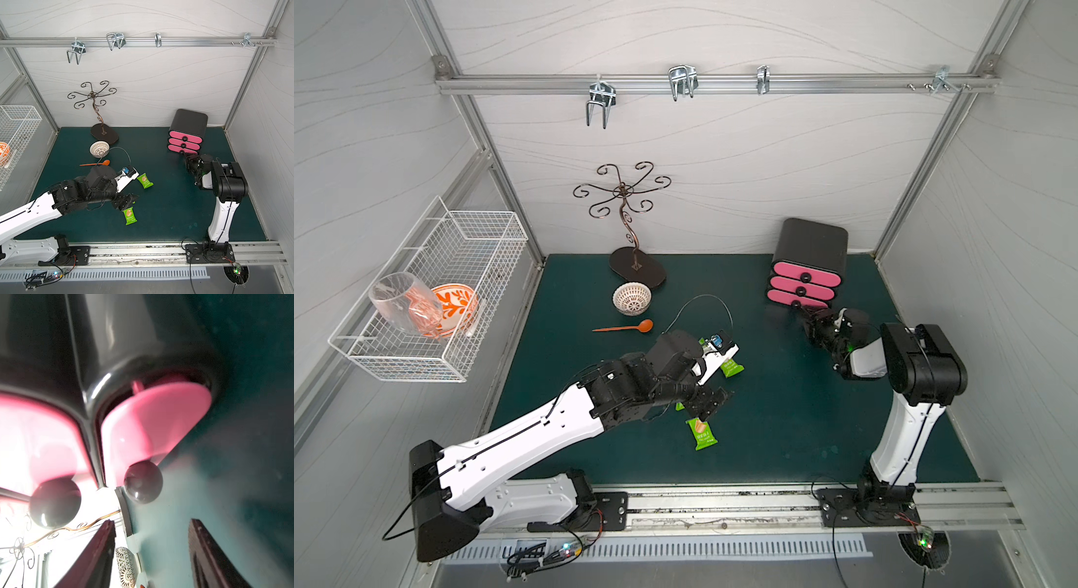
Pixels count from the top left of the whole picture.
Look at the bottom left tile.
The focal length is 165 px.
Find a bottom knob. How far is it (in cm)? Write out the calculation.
Pixel: (143, 480)
Endpoints: (137, 463), (150, 502)
Apparent size = √((150 - 137)² + (502 - 463)²) = 41 px
Actual size ≈ 2.9 cm
Distance = focal length · actual size / apparent size = 165 · 2.9 / 41 = 11.7 cm
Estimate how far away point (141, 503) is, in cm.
12.2
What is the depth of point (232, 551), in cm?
9.5
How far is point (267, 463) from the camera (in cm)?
6.8
